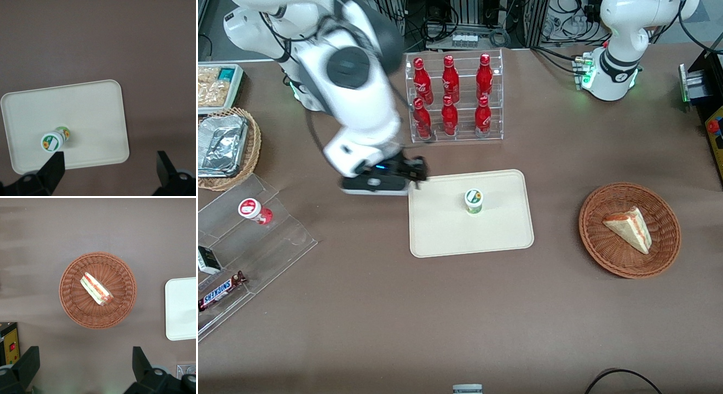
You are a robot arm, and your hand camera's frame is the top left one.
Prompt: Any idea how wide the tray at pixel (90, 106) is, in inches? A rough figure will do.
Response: The tray at pixel (90, 106): about 11 in.

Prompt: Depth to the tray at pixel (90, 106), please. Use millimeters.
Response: I'd estimate 502 mm.

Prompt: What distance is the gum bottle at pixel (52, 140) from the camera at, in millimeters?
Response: The camera is 407 mm from the gum bottle at pixel (52, 140).

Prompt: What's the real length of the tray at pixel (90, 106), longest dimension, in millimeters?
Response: Looks like 392 mm.

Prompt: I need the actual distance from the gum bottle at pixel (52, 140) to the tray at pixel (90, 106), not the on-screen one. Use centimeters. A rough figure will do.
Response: Roughly 15 cm.

